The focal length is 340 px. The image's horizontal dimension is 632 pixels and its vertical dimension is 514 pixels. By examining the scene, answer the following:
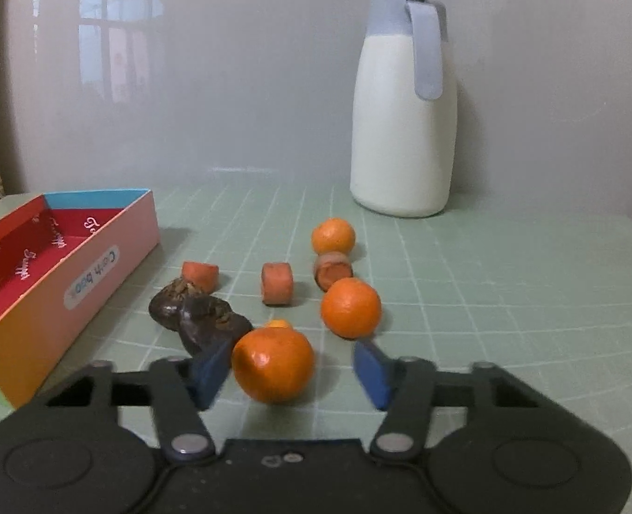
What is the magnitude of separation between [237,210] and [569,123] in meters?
0.534

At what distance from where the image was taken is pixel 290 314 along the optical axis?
0.243 meters

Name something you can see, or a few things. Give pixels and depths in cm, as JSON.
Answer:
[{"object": "white jug", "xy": [405, 131], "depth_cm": 34.9}, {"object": "colourful box", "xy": [92, 281], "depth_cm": 21.9}]

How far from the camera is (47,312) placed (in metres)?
0.167

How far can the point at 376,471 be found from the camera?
0.162 ft

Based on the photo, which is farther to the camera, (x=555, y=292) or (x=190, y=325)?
(x=555, y=292)

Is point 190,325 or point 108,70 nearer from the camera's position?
point 190,325

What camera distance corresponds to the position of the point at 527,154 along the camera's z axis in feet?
1.494

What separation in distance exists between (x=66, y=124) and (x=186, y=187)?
0.310 metres

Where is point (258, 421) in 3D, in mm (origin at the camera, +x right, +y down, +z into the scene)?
(-29, 85, 163)

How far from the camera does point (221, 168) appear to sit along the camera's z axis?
0.517 metres

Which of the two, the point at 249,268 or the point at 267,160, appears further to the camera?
the point at 267,160

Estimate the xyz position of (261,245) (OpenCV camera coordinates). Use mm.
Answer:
(-53, -11, 334)

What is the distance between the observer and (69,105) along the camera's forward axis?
0.479m

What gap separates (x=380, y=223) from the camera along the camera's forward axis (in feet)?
1.257

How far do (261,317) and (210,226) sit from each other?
0.560 feet

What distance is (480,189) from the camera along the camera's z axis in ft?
1.615

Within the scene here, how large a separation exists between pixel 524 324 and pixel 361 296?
13.9 centimetres
